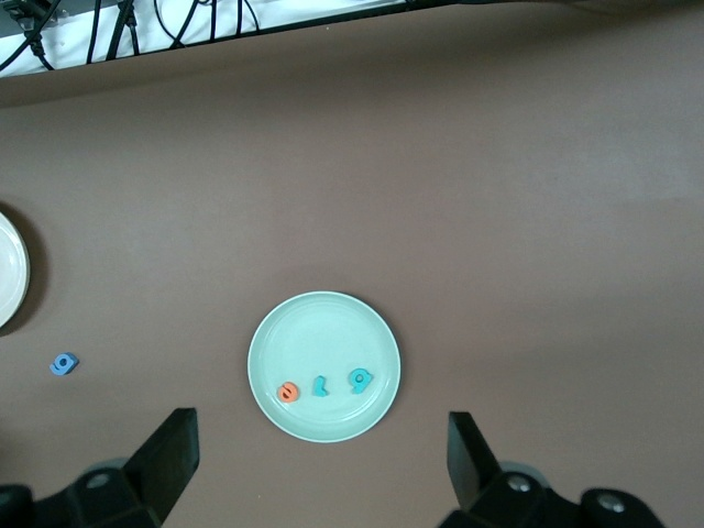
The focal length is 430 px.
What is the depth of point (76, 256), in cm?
59.0
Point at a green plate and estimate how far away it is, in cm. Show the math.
Position in the image: (323, 343)
Edge pixels: (248, 366), (399, 366)
Size in pixels = 399 - 248 = 151 px
Actual size ~ 19.8 cm
Distance from the camera = focal length * actual size / size in pixels = 430 * 19.8 / 151 = 56.4 cm
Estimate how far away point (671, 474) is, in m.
0.552
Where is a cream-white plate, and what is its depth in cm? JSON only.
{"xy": [13, 252], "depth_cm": 57.8}
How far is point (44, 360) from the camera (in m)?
0.598
